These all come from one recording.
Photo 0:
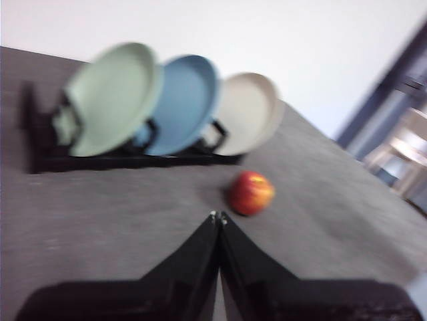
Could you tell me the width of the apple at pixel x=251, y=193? about 8.1 cm
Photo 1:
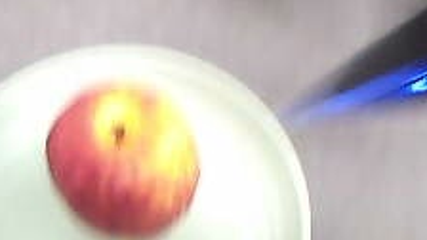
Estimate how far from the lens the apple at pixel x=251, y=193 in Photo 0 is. about 50.9 cm
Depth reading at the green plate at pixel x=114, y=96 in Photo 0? about 50.0 cm
